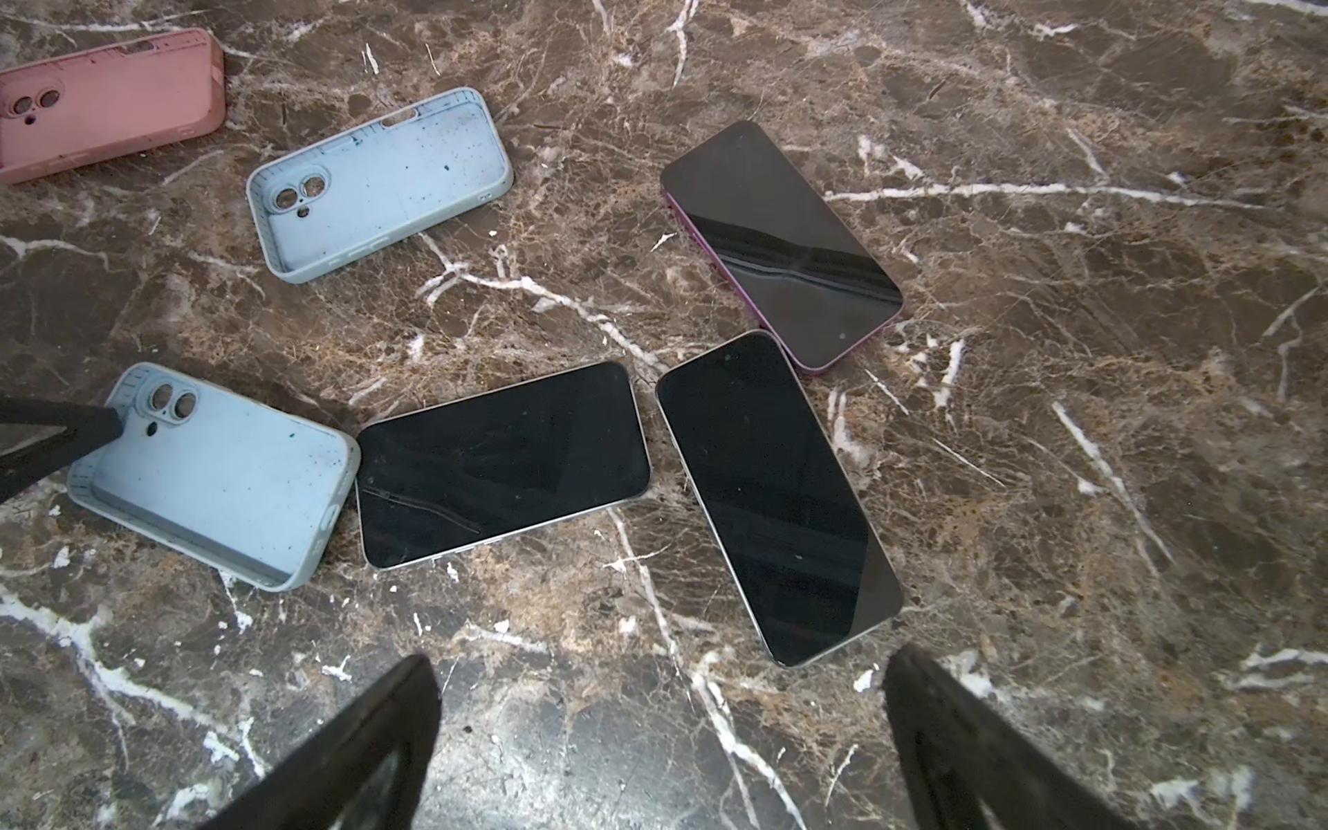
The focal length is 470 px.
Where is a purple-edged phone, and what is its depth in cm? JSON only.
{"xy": [804, 272], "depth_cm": 25.3}
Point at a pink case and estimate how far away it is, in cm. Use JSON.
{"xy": [140, 93], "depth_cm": 30.6}
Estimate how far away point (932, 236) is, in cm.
26.6
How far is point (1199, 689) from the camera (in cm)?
21.0
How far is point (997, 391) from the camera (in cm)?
24.4
